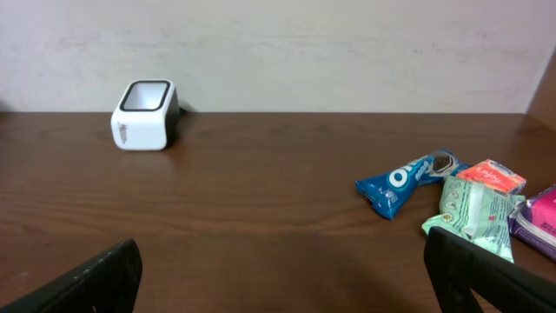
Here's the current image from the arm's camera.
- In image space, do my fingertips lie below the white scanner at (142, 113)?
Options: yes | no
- yes
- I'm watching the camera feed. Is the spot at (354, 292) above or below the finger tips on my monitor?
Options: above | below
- below
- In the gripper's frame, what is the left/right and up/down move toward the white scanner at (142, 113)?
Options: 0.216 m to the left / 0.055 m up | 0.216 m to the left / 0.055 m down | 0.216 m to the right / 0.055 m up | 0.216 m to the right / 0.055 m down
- 0.216 m to the left / 0.055 m down
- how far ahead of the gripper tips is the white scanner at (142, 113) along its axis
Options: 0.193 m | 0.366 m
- 0.366 m
